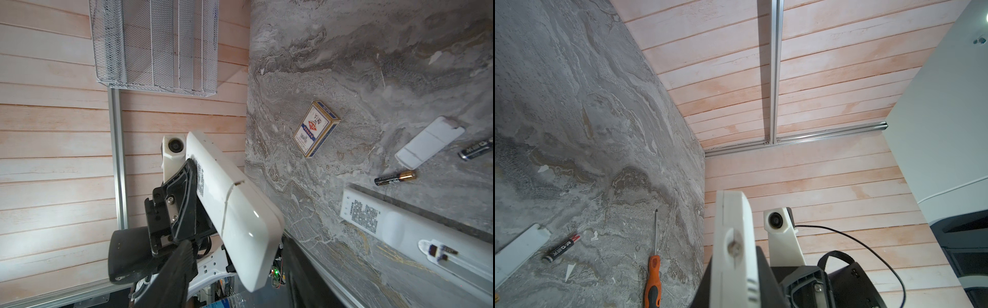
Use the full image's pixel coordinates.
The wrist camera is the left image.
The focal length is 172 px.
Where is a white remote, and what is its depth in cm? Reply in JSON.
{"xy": [213, 164], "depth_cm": 13.1}
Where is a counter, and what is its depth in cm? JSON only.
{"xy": [347, 66], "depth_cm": 28.4}
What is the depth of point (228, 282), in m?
0.87
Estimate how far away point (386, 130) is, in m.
0.23
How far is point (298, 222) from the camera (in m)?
0.40
